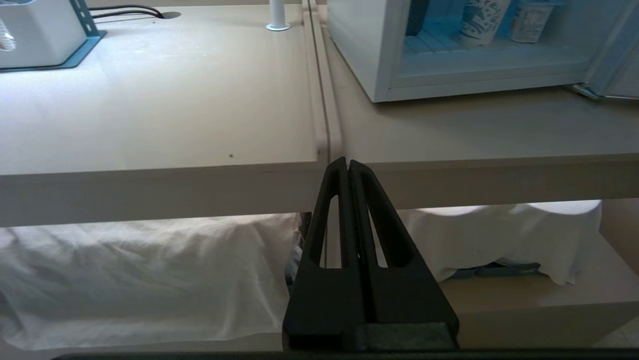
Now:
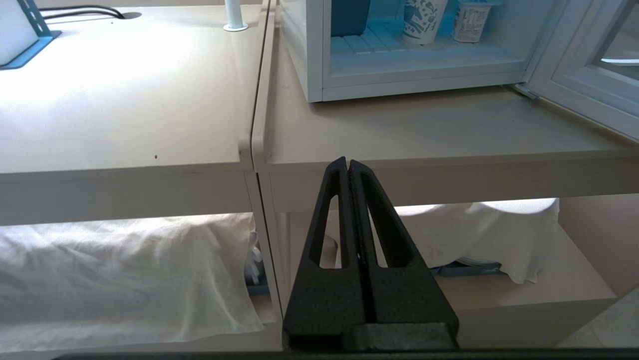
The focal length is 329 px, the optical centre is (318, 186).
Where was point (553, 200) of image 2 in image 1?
[598, 201]
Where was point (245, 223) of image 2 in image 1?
[289, 223]
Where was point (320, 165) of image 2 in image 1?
[394, 165]
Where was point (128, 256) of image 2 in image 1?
[173, 254]
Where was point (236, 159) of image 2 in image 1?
[314, 158]
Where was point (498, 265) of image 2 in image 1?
[536, 265]
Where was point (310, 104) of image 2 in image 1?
[374, 104]
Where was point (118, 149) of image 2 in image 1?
[191, 148]
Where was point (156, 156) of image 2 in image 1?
[231, 155]
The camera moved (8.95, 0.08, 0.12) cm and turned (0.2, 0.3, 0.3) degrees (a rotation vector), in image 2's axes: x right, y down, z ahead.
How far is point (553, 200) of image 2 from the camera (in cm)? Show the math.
In image 1: (598, 201)
Lens distortion: small
With the camera's turn undone = (598, 201) rotated by (-0.2, -0.3, -0.3) degrees = (595, 201)
Parallax in x = 595 - 553 = 42 px
Pixels from centre = 595 - 318 = 277 px
Depth = (focal length · move right - pixels from centre · move ahead) / parallax = (329 · 8.95 - 277 · 0.12) / 42 = (2944.55 - 33.24) / 42 = 2911.31 / 42 = 69.3 cm
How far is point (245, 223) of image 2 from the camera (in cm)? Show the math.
In image 1: (289, 223)
Lens distortion: small
With the camera's turn undone = (289, 223) rotated by (-0.2, -0.3, -0.3) degrees = (287, 224)
Parallax in x = 287 - 245 = 42 px
Pixels from centre = 287 - 318 = -31 px
Depth = (focal length · move right - pixels from centre · move ahead) / parallax = (329 · 8.95 - (-31) · 0.12) / 42 = (2944.55 - (-3.72)) / 42 = 2948.27 / 42 = 70.2 cm
